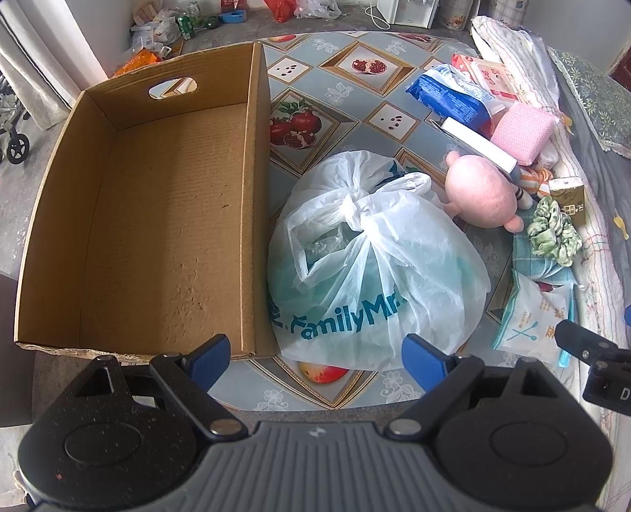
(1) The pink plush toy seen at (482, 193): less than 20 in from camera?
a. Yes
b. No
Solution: a.
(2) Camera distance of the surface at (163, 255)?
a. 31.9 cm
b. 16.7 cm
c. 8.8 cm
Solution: a.
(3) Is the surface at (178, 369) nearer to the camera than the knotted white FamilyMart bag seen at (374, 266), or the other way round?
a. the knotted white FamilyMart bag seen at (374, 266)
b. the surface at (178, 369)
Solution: b.
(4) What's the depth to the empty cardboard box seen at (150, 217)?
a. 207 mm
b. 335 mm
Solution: b.
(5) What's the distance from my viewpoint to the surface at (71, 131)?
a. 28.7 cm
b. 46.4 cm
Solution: a.
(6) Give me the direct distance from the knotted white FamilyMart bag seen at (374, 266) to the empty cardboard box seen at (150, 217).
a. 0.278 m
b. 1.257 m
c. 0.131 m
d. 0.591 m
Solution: a.
